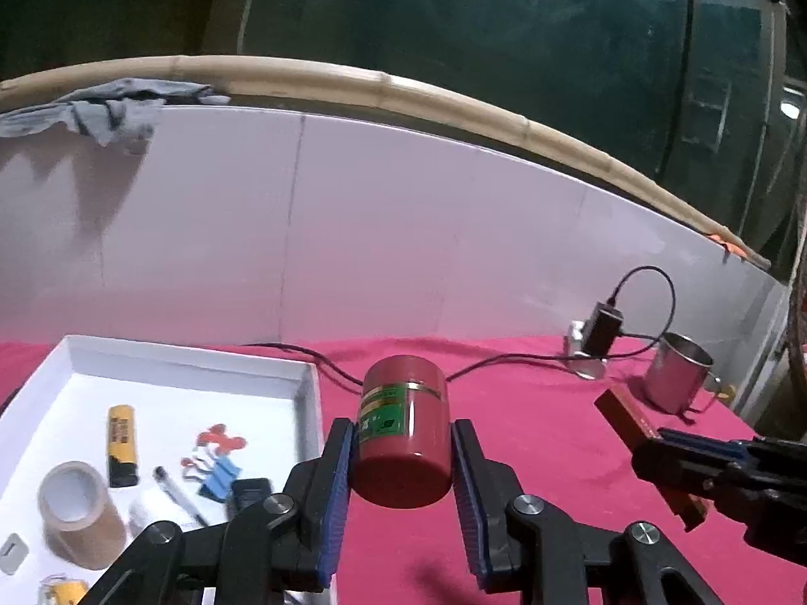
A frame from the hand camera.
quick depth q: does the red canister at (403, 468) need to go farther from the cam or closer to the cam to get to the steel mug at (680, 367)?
Farther.
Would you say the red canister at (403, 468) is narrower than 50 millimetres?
Yes.
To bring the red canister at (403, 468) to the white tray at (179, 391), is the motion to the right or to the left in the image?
Left.
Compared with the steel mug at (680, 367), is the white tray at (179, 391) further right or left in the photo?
Left.
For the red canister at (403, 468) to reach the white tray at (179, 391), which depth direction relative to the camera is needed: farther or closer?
Farther.
